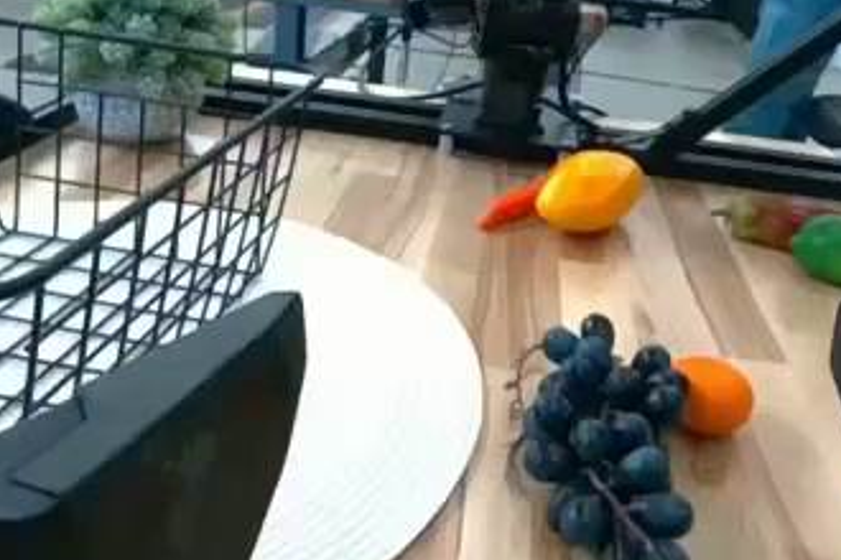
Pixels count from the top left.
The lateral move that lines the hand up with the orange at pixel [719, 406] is 8.8 cm right.
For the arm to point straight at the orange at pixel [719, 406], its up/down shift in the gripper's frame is 17.5 cm down.
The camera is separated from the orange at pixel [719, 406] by 39.4 cm.
